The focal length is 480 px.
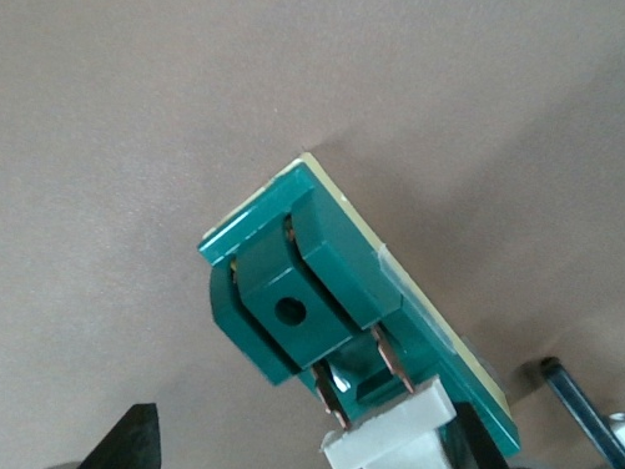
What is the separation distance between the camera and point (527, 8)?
142 millimetres

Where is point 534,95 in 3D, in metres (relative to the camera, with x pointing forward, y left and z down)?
(0.149, -0.070, -0.044)

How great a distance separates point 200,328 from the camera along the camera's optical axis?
190 mm

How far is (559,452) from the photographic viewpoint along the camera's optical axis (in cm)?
18.7

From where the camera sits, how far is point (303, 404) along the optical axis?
0.637 ft

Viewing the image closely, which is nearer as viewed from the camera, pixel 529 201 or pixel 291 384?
pixel 529 201

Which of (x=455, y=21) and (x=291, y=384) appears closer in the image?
(x=455, y=21)

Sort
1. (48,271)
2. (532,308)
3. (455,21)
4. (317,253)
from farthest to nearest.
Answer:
(48,271), (532,308), (455,21), (317,253)

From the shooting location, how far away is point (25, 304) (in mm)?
197

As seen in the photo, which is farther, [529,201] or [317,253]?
[529,201]

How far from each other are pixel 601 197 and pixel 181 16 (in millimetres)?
150

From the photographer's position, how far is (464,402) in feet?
0.46

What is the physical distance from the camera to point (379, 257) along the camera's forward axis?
0.501 feet

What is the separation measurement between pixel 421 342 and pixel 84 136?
135mm

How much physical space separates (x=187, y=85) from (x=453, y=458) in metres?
0.14

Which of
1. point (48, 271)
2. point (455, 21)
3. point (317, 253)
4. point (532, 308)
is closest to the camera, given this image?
point (317, 253)

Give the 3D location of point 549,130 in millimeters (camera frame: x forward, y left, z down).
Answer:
(152, -77, -34)

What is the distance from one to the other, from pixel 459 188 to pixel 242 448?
139 mm

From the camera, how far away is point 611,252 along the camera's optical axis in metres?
0.16

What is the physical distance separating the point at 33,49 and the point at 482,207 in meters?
0.16

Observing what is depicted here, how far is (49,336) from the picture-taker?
0.20 m

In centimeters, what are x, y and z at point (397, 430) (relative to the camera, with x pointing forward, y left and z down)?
(13.9, -2.5, 5.7)

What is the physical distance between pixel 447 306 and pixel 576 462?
0.09m
